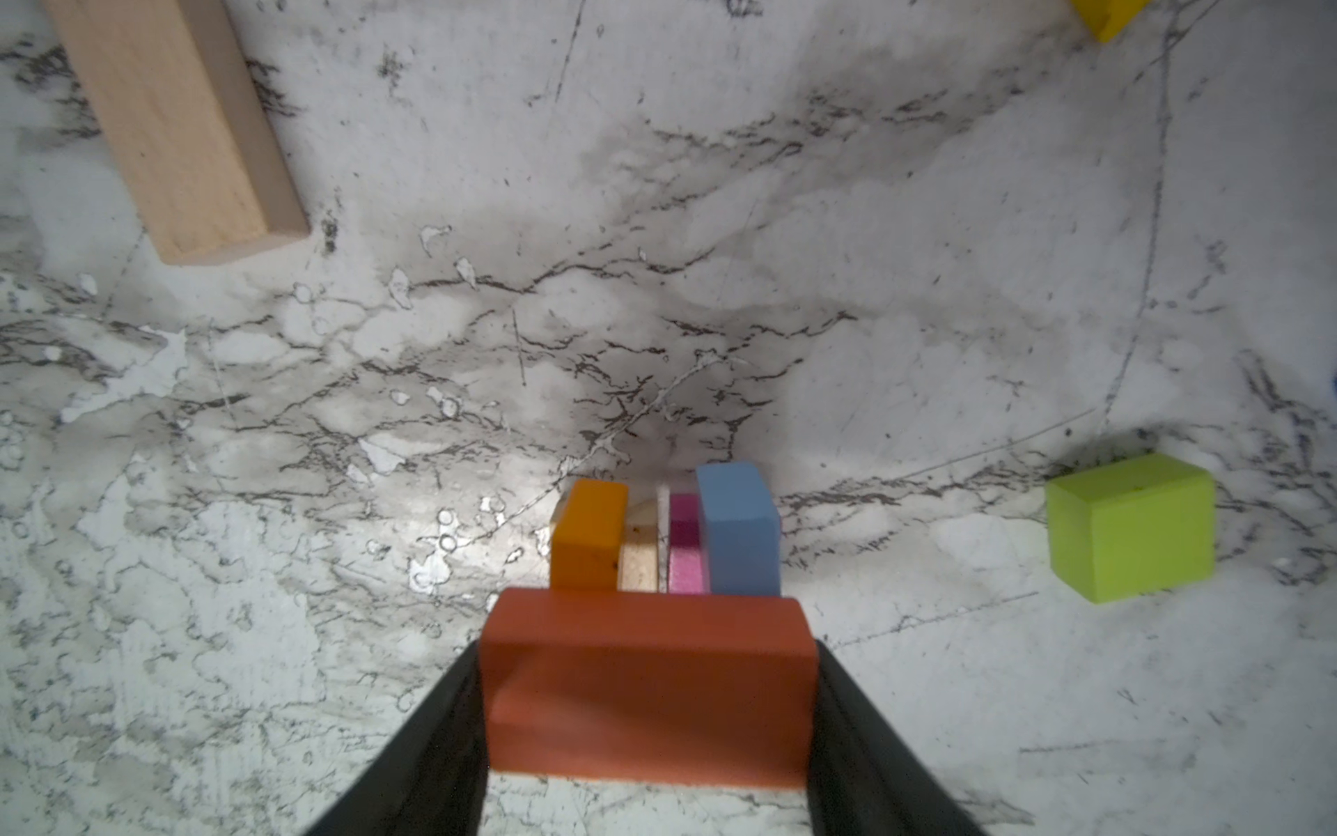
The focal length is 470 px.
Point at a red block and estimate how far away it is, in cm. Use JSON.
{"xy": [648, 688], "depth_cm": 8.3}
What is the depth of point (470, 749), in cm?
8.0
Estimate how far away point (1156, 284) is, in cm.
12.1
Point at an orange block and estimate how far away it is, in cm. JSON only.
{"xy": [587, 535], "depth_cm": 9.7}
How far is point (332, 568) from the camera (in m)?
0.146
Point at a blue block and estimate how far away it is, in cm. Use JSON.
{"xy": [739, 528], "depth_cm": 9.3}
